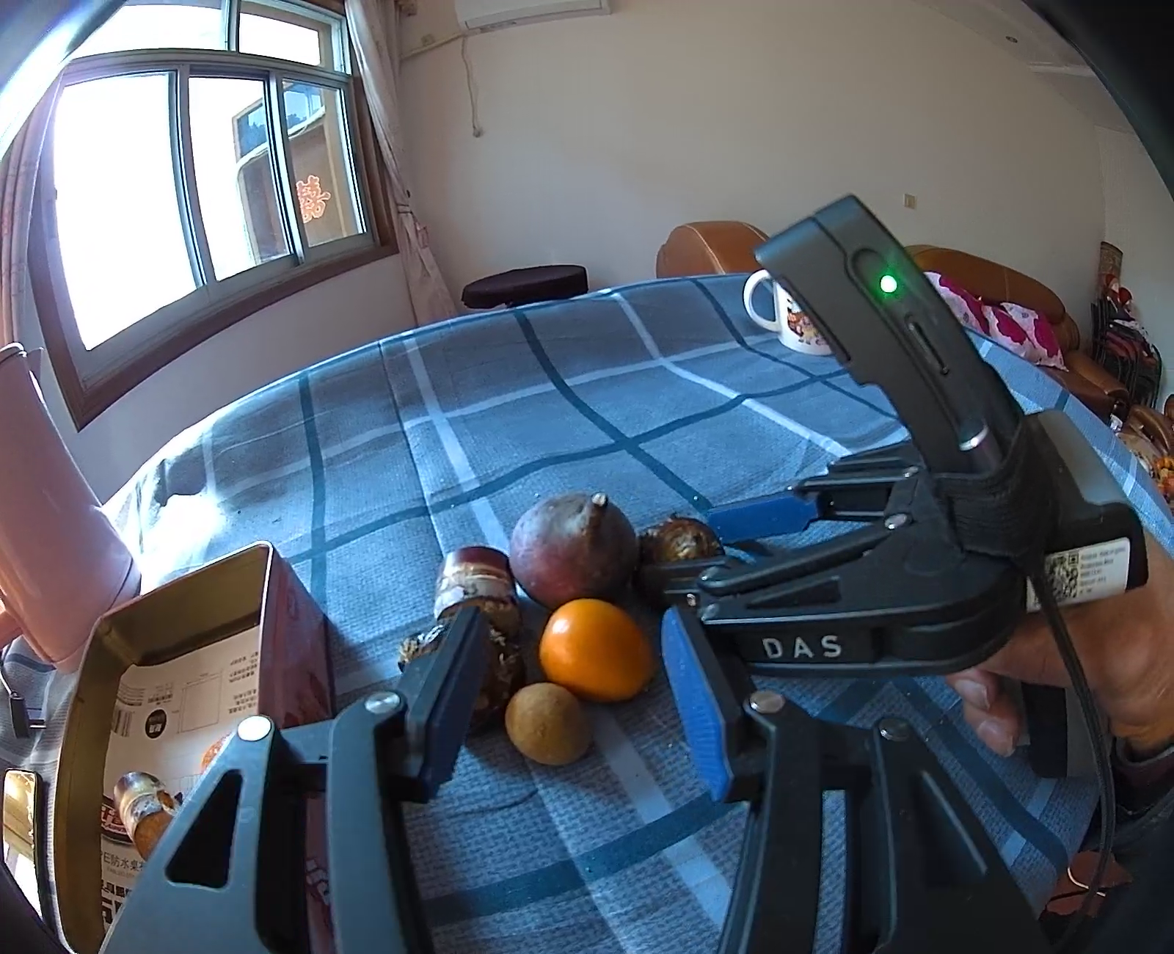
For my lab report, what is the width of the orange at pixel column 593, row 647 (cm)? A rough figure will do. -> 4
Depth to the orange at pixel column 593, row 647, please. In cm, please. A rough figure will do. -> 14
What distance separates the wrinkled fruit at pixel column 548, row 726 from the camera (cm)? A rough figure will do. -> 13
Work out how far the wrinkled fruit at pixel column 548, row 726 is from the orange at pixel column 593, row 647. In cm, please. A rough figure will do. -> 3
